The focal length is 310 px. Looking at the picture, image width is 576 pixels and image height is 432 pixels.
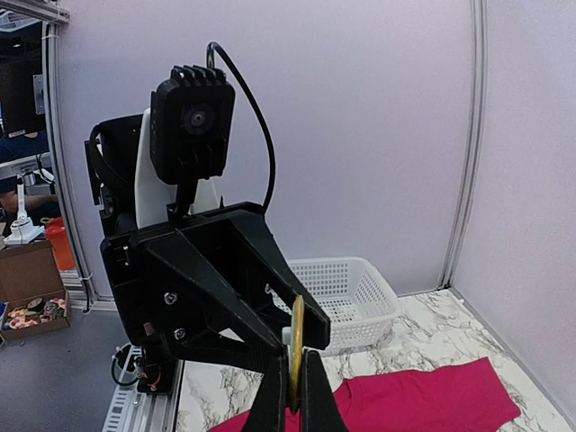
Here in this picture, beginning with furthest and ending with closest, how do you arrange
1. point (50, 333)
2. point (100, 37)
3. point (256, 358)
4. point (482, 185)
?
point (482, 185) → point (50, 333) → point (100, 37) → point (256, 358)

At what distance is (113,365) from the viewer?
521 mm

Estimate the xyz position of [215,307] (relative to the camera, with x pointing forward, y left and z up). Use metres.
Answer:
(0.121, 0.027, -0.038)

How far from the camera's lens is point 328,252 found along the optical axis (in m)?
0.782

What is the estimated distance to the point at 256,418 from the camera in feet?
0.197

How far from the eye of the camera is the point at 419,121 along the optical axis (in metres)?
0.684

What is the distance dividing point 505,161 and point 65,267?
4.292 ft

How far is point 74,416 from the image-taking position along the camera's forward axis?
1.283ft

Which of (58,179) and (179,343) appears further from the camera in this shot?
(58,179)

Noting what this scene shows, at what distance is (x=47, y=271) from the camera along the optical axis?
25.70 inches

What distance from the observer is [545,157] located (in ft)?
1.554

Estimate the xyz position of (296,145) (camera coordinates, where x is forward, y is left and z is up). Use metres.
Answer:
(0.677, -0.035, 0.153)

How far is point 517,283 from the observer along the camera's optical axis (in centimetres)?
56.1

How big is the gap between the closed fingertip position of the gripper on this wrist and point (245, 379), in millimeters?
513

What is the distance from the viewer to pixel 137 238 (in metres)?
0.144

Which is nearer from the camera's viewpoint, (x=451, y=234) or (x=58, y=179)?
(x=58, y=179)

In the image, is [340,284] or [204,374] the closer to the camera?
[204,374]

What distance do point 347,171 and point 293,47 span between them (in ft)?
1.011

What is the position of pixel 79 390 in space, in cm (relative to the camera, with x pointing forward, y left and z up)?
(44.8, 39.2, -34.3)

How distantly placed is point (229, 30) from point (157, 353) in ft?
2.194

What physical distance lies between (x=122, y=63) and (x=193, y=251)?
2.031 ft

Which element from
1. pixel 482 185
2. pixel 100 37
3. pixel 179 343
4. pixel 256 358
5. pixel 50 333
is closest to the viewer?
pixel 256 358

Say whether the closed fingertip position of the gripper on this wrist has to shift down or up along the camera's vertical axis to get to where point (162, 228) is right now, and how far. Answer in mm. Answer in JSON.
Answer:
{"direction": "up", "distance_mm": 45}

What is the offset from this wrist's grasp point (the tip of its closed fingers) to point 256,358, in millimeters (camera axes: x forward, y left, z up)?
(23, 11, -7)

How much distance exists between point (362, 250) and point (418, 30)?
1.897 ft

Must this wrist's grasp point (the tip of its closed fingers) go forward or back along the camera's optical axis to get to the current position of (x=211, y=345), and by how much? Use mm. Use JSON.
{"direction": "forward", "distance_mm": 43}

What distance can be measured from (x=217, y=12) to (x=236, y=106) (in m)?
0.215
